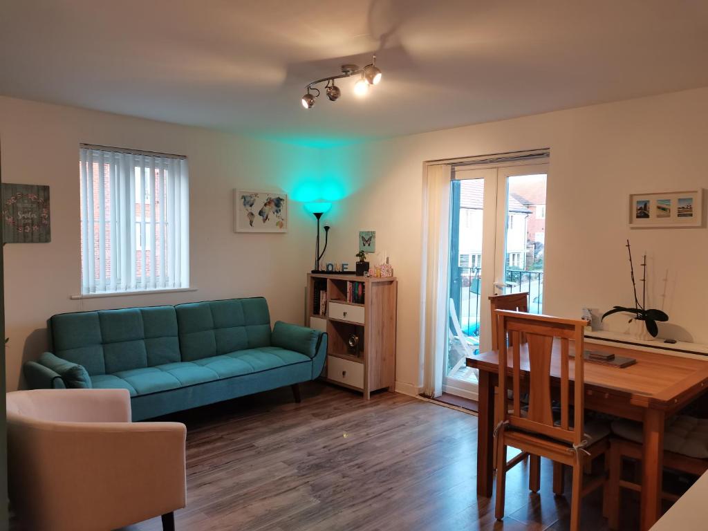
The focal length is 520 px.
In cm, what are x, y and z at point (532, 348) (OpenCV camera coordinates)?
(86, 40, 250)

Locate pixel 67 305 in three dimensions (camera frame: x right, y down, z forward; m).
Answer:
(-2.18, 0.30, 3.93)

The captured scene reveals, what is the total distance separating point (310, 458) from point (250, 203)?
2.53 m

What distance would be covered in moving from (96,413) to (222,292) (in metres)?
2.22

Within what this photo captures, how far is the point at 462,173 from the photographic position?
15.0ft

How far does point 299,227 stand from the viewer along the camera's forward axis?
5438 mm

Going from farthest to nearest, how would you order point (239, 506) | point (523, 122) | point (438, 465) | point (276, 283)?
point (276, 283), point (523, 122), point (438, 465), point (239, 506)

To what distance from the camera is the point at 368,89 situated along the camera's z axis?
10.7 ft

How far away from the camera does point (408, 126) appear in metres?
4.37

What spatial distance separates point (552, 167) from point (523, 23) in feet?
5.84

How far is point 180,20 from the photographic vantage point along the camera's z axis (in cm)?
227

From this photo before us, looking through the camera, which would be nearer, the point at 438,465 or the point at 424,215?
the point at 438,465

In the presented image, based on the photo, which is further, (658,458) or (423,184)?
(423,184)

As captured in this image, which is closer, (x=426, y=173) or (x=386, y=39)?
(x=386, y=39)

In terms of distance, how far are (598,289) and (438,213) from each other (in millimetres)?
1518

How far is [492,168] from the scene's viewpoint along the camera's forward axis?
14.3 ft

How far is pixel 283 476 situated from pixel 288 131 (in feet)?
9.46

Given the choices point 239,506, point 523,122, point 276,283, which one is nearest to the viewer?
point 239,506

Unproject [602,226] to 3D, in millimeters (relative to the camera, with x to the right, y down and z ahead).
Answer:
(1733, -272, 3609)

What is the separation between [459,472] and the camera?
10.6 ft

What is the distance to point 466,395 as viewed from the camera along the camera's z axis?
15.4ft

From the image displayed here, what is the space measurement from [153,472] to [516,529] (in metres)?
1.78

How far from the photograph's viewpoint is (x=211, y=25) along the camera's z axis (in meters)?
2.32
